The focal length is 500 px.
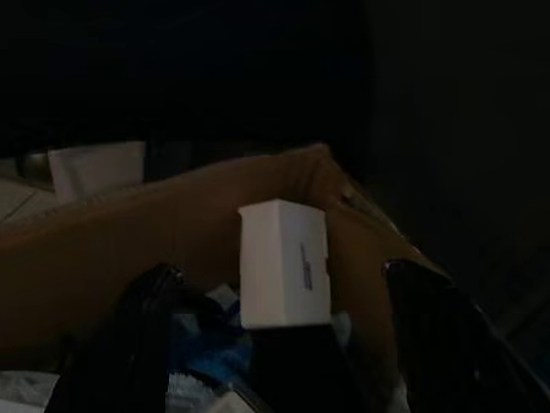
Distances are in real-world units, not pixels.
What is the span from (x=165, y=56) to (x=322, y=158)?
14.7 cm

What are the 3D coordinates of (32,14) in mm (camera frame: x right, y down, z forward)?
(-164, -130, 332)

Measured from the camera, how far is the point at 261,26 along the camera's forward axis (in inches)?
16.25

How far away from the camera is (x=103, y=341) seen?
3.16 inches

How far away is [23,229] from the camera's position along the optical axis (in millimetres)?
284

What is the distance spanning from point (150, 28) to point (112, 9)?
30 mm

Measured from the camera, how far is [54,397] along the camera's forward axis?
2.82 inches

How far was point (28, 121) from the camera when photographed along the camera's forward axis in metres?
0.36

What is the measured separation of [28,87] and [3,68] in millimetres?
21

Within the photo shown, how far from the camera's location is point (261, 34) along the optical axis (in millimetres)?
415

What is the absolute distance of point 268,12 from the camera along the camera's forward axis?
1.351 ft

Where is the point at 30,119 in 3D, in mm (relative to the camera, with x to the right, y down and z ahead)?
(-181, -64, 361)

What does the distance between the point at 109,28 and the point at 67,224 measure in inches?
5.95

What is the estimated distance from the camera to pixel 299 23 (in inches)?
16.93

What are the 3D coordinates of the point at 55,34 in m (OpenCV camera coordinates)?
(-0.153, -0.120, 0.342)

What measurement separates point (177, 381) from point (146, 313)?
241 millimetres

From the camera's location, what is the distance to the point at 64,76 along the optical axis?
35.8 cm

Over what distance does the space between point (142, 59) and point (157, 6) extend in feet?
0.13
